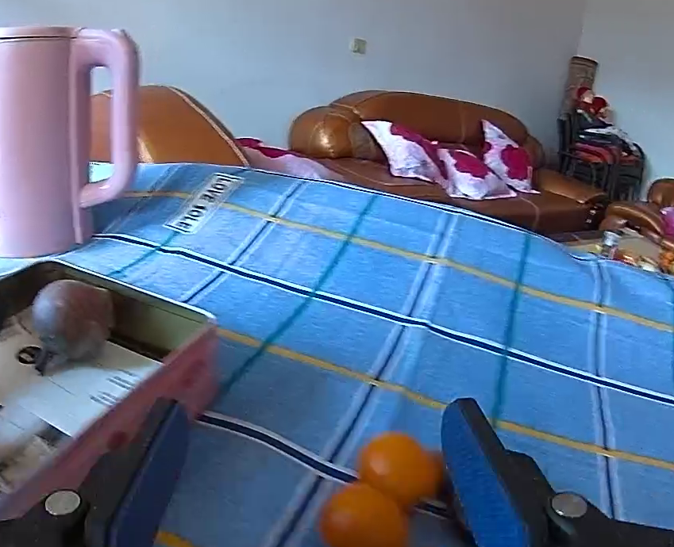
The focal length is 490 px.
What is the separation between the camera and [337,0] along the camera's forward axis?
246.6 centimetres

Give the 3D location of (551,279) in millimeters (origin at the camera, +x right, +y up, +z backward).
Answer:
(187, -5, -398)

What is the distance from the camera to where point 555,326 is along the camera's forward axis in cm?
36.4

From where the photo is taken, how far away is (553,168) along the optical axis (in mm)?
3818

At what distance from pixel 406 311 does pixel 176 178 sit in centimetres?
30.1

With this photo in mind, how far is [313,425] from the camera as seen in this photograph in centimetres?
25.5

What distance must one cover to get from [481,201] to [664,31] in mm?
2780

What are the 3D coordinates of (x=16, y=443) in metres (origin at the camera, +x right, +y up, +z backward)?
(-0.160, -0.086, -0.195)

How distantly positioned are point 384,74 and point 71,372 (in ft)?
9.581

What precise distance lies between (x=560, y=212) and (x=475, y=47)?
136.5 centimetres

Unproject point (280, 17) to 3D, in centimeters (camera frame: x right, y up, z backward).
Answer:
(-28.6, 136.5, -233.2)

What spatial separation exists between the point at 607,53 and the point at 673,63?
26.09 inches

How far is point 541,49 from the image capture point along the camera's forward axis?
3.529m

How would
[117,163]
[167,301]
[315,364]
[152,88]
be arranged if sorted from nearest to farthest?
[167,301] → [315,364] → [117,163] → [152,88]

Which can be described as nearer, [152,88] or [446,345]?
[446,345]

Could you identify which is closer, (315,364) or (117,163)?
(315,364)

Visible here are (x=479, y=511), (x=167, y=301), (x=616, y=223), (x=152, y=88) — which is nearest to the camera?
(x=479, y=511)

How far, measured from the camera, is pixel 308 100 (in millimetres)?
2623

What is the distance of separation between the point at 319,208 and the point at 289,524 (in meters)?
0.324

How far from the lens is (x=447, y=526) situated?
7.86 inches

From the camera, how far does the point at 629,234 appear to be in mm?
2640

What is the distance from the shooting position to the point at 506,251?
422 mm

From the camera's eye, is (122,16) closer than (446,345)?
No
